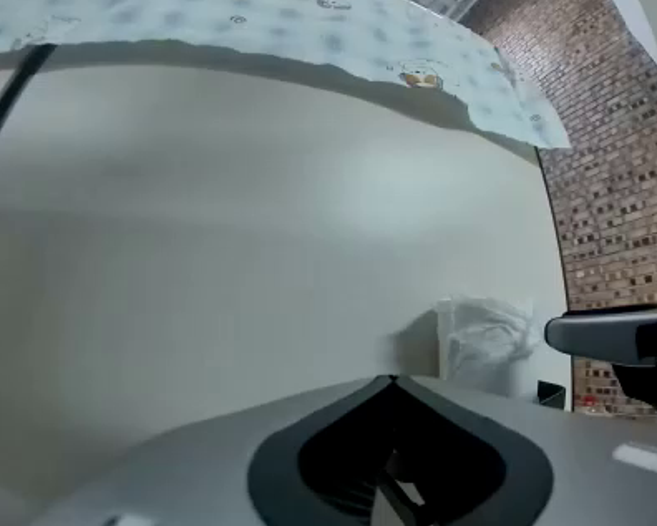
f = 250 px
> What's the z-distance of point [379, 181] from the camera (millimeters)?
268 mm
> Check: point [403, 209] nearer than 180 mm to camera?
no
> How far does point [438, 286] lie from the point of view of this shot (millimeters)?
258 mm
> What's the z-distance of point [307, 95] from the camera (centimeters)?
27.2 cm
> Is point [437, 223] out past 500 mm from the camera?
no
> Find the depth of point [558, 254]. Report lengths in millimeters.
324 mm
